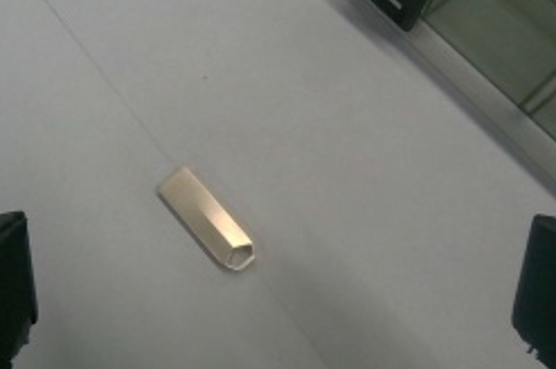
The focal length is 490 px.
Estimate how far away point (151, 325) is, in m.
0.151
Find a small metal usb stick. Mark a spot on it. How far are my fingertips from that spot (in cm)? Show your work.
Where the fingertips would meet: at (265, 232), depth: about 11.2 cm
Small metal usb stick: at (208, 219), depth: about 15.6 cm
Ahead = object depth - fingertip depth = 15.6 - 11.2 = 4.4 cm
Right of the fingertips: about -1.5 cm
Down from the fingertips: about -0.2 cm
Distance = sqrt(ahead^2 + right^2 + down^2) = sqrt(4.4^2 + (-1.5)^2 + (-0.2)^2) = 4.7 cm
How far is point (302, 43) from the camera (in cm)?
17.4
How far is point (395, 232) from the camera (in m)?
0.153
